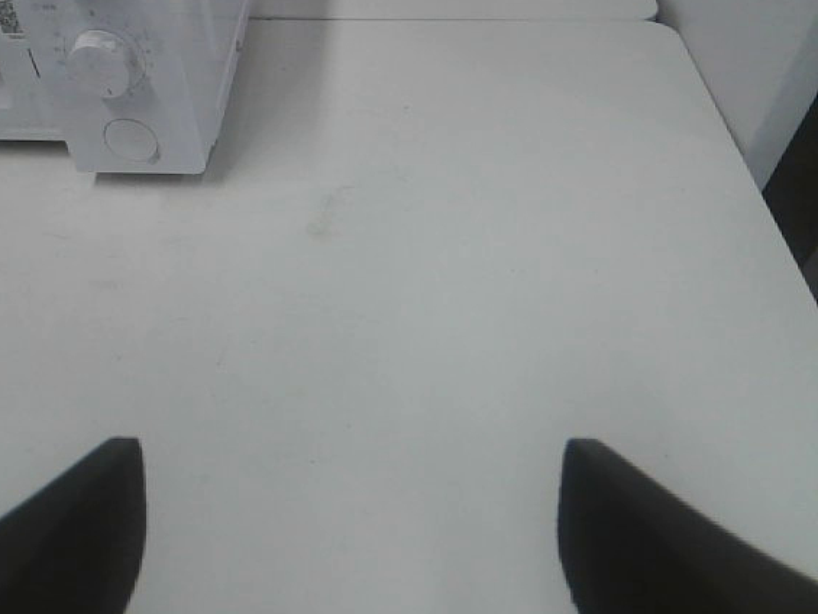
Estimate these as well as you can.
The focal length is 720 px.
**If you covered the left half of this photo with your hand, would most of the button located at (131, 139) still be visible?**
No

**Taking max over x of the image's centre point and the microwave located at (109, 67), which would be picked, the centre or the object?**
The centre

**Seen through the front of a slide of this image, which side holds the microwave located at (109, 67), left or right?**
Left

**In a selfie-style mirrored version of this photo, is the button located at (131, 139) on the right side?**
Yes

